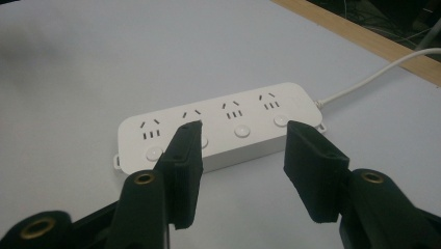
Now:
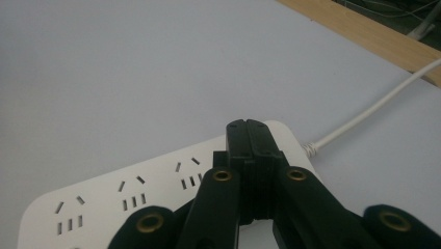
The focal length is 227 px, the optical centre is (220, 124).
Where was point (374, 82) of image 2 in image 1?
[366, 68]
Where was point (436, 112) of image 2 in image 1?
[412, 90]
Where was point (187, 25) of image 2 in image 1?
[219, 23]
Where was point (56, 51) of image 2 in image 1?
[117, 36]
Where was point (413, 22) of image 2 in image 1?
[409, 45]
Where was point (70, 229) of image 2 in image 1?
[151, 137]
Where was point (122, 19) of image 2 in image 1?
[166, 16]
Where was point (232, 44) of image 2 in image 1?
[255, 38]
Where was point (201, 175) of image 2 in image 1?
[240, 111]
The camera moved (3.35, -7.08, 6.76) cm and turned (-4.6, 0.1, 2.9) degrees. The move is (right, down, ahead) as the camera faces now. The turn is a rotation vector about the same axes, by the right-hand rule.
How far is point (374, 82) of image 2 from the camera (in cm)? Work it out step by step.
In image 1: (366, 68)
Lens distortion: small
Corrected for the turn = (366, 68) rotated by (4.6, -0.1, -2.9) degrees = (366, 41)
Disparity in y = 41 - 82 = -41 px
Pixels from centre = 41 - 124 = -83 px
Depth = (focal length * move down - pixels from centre * move ahead) / disparity = (227 * (-7.08) - (-83) * 6.76) / (-41) = (-1607.16 - (-561.08)) / (-41) = -1046.08 / (-41) = 25.5 cm
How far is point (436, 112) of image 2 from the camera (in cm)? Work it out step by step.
In image 1: (412, 90)
Lens distortion: small
Corrected for the turn = (412, 90) rotated by (4.6, -0.1, -2.9) degrees = (412, 61)
Disparity in y = 61 - 112 = -51 px
Pixels from centre = 61 - 124 = -63 px
Depth = (focal length * move down - pixels from centre * move ahead) / disparity = (227 * (-7.08) - (-63) * 6.76) / (-51) = (-1607.16 - (-425.88)) / (-51) = -1181.28 / (-51) = 23.2 cm
